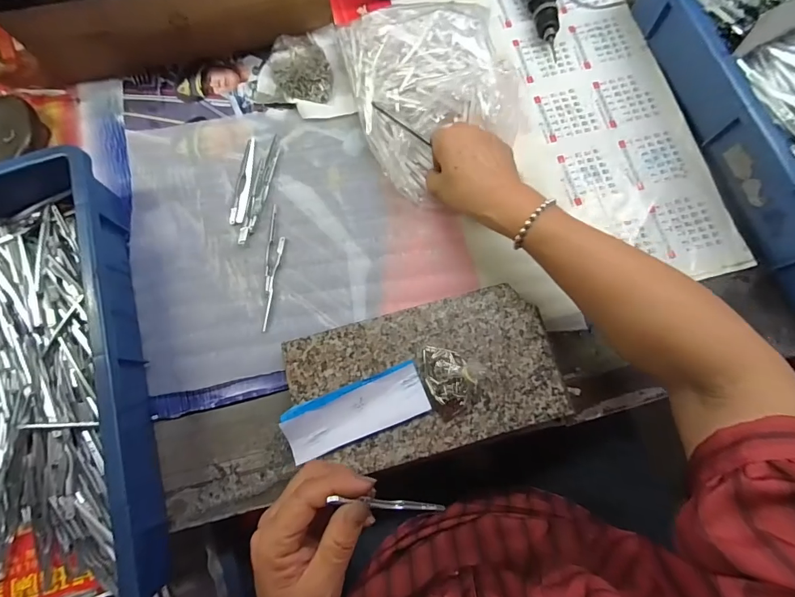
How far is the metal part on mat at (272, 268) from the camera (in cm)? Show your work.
Endpoints: (275, 205), (262, 331)
True size ≈ 13.5 cm
Apparent size = sqrt((275 - 262)^2 + (331 - 205)^2) = 127 px
Focal length ≈ 400 px
Depth = focal length * true size / apparent size = 400 * 13.5 / 127 = 42.5 cm
